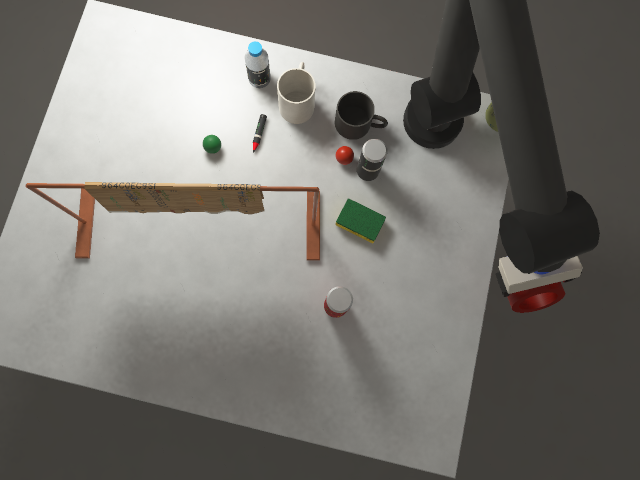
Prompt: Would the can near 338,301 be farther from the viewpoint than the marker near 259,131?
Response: nope

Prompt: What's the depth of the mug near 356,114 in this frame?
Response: 4.4 feet

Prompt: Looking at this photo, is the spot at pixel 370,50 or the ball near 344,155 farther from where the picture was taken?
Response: the spot at pixel 370,50

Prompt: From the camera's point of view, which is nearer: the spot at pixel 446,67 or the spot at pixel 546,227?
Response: the spot at pixel 546,227

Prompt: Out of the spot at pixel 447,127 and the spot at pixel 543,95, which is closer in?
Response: the spot at pixel 543,95

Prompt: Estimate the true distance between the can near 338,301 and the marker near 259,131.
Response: 1.5 feet

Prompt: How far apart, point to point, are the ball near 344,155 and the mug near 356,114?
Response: 0.4 feet

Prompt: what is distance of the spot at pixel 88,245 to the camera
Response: 4.1 feet

